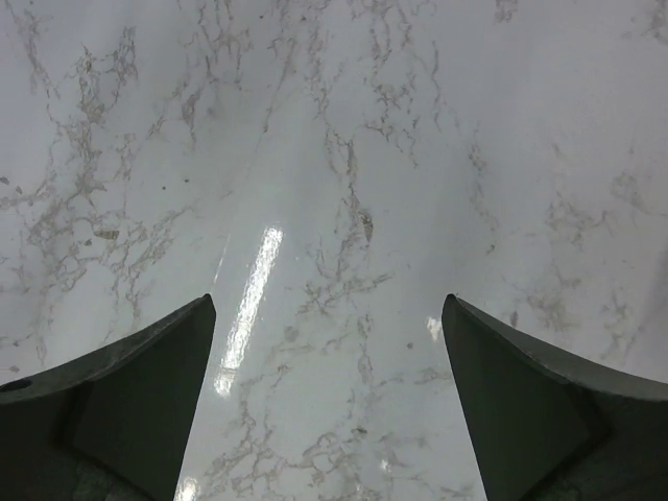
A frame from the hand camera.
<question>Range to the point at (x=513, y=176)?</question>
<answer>about 30.4 centimetres</answer>
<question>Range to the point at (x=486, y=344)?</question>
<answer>about 10.8 centimetres</answer>
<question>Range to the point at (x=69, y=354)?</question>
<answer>about 38.2 centimetres</answer>
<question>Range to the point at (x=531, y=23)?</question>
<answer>about 30.0 centimetres</answer>
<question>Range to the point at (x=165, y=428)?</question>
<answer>about 10.7 centimetres</answer>
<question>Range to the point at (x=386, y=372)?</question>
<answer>about 32.5 centimetres</answer>
